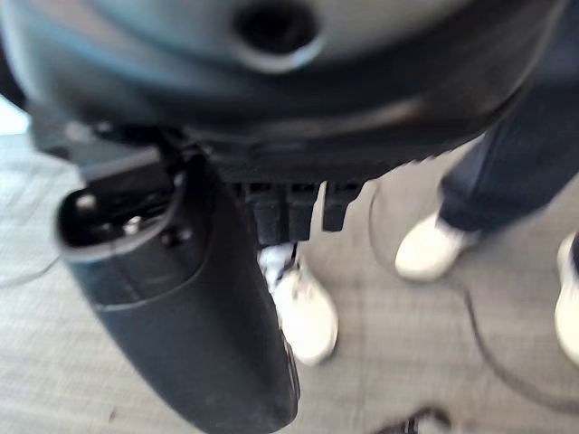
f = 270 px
Question: quick q: the spot at (369, 178) under 20cm from the cam? Yes or no?
Answer: yes

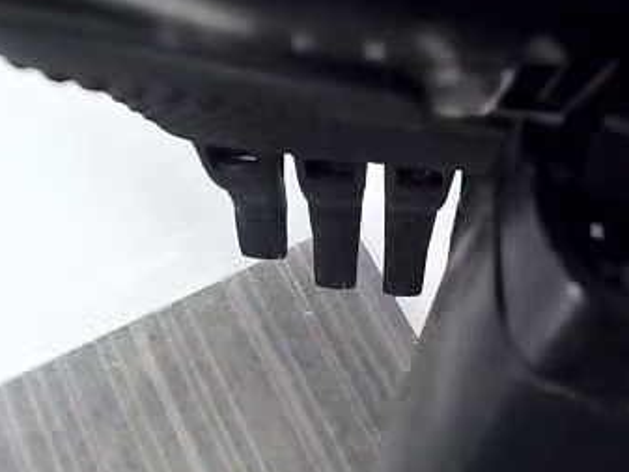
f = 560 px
Question: quick q: the spot at (135, 224) under 37cm from the cam? Yes or no?
Answer: no

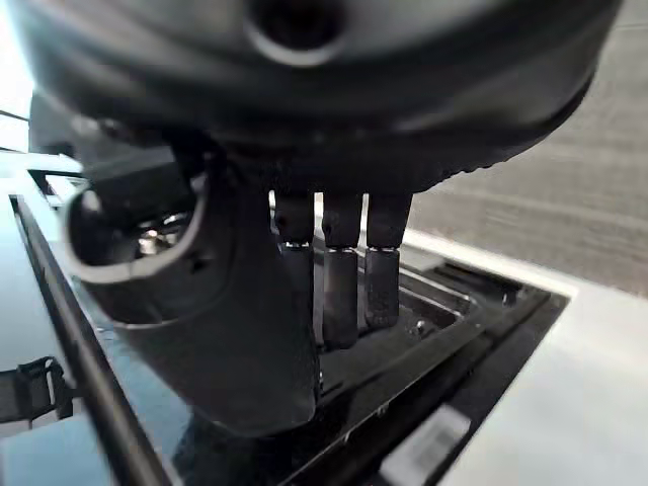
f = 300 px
Question: quick q: the spot at (450, 471) under 10cm from the cam? Yes or no?
Answer: no

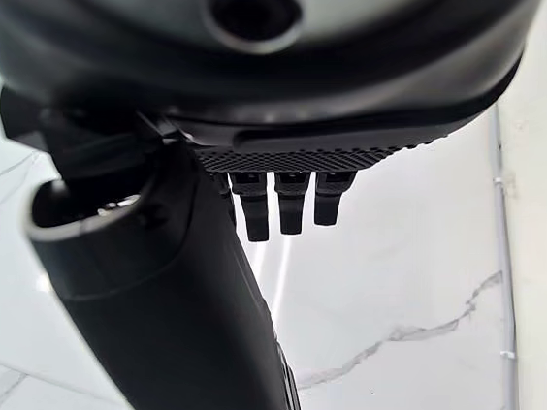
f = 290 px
Question: quick q: the spot at (355, 241) under 20cm from the cam? Yes or no?
Answer: no

